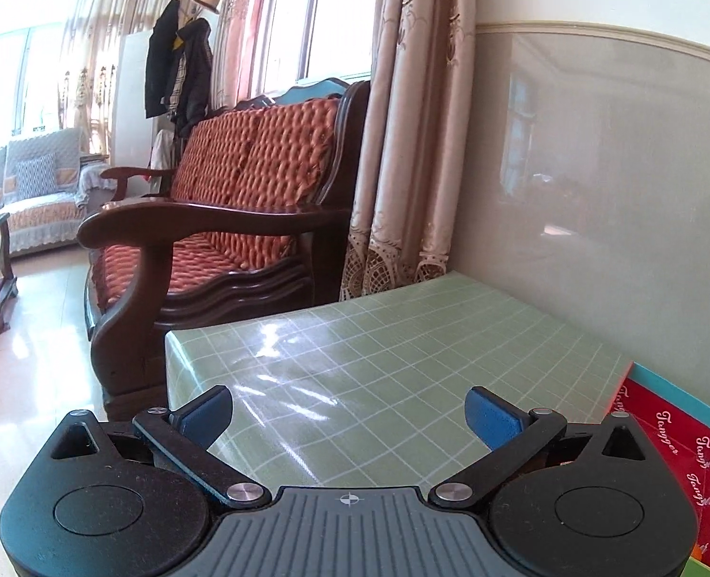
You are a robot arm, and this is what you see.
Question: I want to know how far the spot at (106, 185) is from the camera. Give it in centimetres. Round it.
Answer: Roughly 168 cm.

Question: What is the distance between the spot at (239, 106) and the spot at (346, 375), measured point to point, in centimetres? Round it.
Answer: About 138 cm.

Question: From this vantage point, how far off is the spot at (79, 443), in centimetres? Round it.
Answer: That's 7 cm.

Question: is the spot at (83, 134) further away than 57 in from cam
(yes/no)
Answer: yes

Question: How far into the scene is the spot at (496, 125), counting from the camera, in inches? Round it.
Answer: It's roughly 23 in from the lens.

